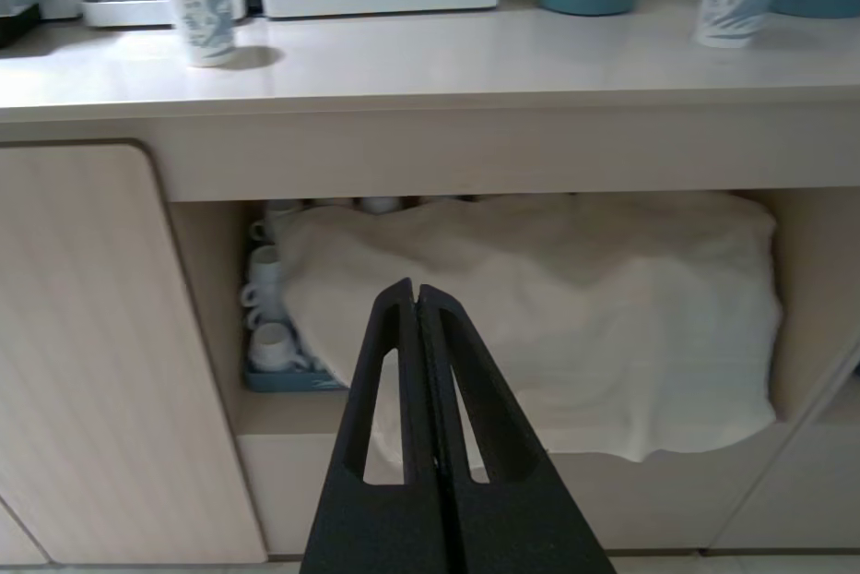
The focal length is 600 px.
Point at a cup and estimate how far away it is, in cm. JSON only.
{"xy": [275, 356], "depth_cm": 89.7}
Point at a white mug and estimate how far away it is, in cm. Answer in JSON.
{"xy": [258, 232], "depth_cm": 95.0}
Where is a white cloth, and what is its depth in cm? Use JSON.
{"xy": [610, 285], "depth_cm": 80.3}
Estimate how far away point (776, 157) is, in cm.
57.0
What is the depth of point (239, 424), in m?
0.88
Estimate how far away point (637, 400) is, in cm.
83.7
